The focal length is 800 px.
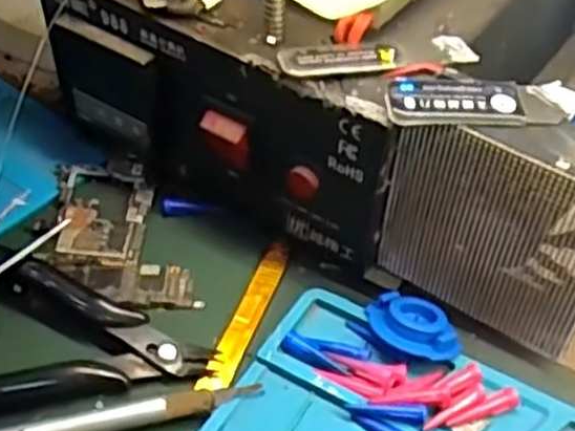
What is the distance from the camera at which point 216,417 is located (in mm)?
277

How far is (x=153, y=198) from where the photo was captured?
1.151 ft

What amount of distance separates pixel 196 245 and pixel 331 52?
0.343ft

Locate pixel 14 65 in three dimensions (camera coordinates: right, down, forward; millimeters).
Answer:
(-138, -76, 420)

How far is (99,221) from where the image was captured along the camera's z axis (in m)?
0.34

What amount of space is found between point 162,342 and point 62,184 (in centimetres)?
9.7

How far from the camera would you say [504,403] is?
27.6 cm

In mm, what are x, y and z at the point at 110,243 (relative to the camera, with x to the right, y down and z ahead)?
(-72, 12, 332)

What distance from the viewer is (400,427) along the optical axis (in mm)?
271

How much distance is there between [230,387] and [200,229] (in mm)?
81

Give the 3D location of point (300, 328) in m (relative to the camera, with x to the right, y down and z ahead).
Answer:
(0.005, 0.043, 0.303)

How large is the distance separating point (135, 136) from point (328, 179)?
0.09m

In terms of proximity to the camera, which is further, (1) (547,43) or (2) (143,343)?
(1) (547,43)

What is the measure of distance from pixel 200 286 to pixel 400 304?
8.0 cm

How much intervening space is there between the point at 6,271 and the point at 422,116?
0.16 meters

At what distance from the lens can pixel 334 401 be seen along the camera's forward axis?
0.28m

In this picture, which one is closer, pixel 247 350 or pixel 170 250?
pixel 247 350

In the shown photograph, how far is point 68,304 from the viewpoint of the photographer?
0.31 m

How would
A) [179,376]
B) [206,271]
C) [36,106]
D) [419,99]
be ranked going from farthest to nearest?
[36,106] → [206,271] → [179,376] → [419,99]

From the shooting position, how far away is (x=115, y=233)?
1.104ft

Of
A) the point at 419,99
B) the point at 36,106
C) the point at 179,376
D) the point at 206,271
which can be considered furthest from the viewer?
the point at 36,106

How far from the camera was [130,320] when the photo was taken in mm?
301

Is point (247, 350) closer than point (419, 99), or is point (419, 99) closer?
point (419, 99)
